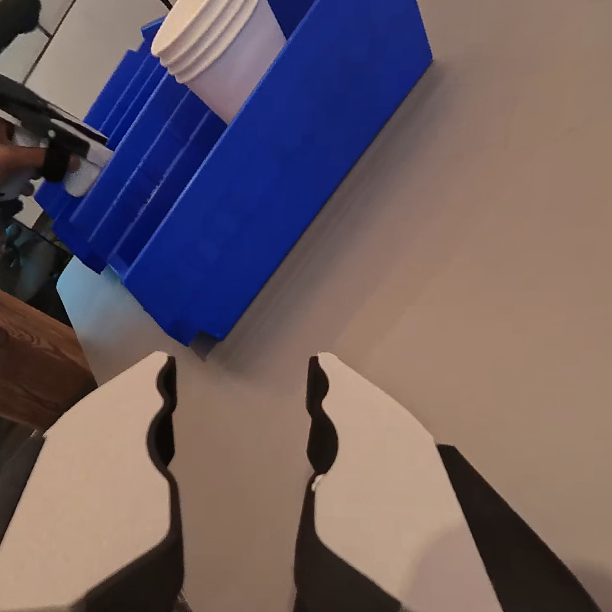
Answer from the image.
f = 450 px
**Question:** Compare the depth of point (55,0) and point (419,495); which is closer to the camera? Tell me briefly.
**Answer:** Pretty sure it's point (419,495).

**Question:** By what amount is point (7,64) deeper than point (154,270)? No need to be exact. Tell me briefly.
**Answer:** Point (7,64) is farther by 146 inches.

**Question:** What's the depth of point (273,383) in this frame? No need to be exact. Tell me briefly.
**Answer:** Approximately 12 inches.

